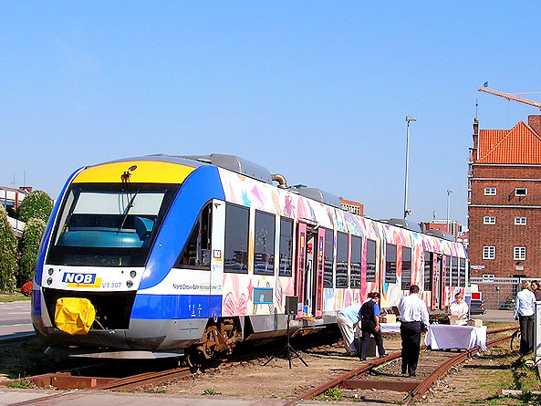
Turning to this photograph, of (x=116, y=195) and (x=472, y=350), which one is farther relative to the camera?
(x=472, y=350)

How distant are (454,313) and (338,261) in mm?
7448

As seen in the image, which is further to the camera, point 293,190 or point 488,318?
point 488,318

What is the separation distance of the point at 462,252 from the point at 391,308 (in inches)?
565

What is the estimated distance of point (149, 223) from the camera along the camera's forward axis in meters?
14.5

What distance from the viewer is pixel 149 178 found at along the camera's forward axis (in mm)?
15060

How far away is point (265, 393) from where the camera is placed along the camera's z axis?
14260mm

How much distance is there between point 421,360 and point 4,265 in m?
52.5

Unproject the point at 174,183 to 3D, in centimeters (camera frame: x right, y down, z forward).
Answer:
(-149, -30, 1492)

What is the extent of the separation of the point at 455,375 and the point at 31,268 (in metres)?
57.5

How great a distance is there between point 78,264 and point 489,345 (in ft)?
53.9

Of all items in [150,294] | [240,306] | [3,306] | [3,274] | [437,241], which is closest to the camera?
[150,294]

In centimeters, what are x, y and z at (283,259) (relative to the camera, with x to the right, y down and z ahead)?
(26, 113, 1921)

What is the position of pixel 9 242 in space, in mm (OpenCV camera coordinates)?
(-18710, 2819, 68941)

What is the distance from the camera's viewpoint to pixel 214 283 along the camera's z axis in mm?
15658

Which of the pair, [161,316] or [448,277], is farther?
[448,277]

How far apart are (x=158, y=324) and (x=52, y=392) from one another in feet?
6.38

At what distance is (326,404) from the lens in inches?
490

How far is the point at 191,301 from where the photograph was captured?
1490cm

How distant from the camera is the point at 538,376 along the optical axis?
16.8 metres

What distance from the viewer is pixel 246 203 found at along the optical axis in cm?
1715

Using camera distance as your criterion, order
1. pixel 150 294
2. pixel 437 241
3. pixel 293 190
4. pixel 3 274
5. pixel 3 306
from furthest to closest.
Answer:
1. pixel 3 274
2. pixel 3 306
3. pixel 437 241
4. pixel 293 190
5. pixel 150 294

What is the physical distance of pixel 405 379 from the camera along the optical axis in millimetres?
16056
